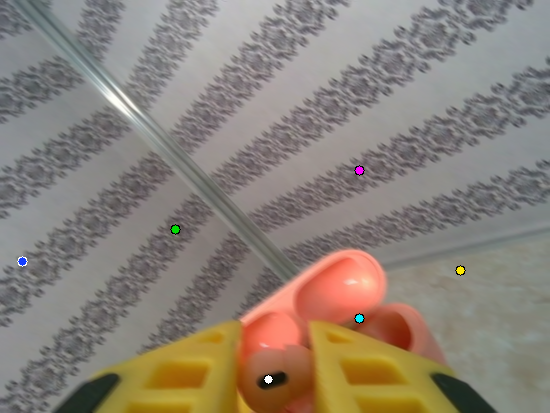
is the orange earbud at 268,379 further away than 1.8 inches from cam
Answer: Yes.
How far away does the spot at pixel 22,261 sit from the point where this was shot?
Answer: Roughly 22.6 inches.
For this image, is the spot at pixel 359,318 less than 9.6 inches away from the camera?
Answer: Yes.
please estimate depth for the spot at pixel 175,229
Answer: Roughly 30.2 inches.
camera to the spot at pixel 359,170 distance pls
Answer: Looks like 24.5 inches.
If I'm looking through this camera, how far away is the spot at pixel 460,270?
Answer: The camera is 22.3 inches from the spot at pixel 460,270.
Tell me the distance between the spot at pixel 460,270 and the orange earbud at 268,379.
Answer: roughly 22.8 inches
